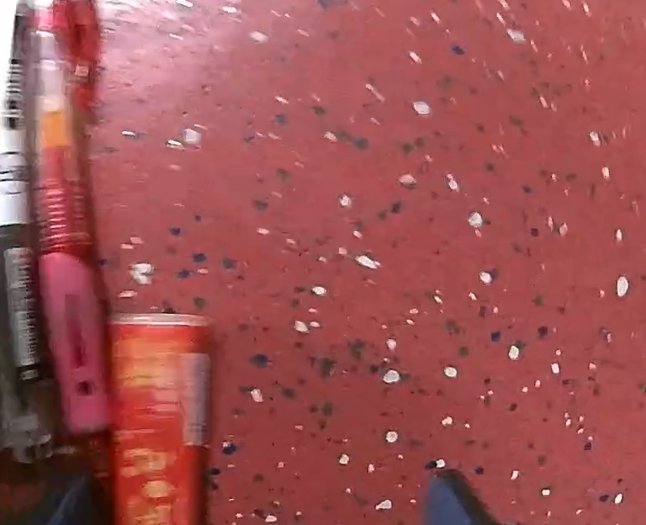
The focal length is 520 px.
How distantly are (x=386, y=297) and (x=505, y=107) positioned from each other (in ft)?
0.184

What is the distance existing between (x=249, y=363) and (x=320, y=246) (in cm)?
2.9

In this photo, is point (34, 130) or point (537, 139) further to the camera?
point (537, 139)

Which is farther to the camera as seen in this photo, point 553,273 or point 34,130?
point 553,273

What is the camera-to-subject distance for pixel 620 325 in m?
0.122

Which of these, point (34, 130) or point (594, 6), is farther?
point (594, 6)

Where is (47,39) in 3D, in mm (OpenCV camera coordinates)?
(-59, -53, 98)

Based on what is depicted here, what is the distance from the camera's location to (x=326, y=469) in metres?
0.110

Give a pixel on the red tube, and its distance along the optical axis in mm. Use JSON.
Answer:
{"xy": [161, 460], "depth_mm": 98}

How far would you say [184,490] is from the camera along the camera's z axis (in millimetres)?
99

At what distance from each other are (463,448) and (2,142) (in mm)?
124

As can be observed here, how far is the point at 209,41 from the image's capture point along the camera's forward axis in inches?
4.32

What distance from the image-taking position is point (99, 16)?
0.348 feet

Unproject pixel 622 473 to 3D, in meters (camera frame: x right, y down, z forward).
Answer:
(0.088, 0.056, 0.122)

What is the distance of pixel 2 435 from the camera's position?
8.8cm

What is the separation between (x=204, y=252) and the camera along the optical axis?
0.356 feet

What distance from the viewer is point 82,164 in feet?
0.338

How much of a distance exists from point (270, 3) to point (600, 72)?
0.294 feet
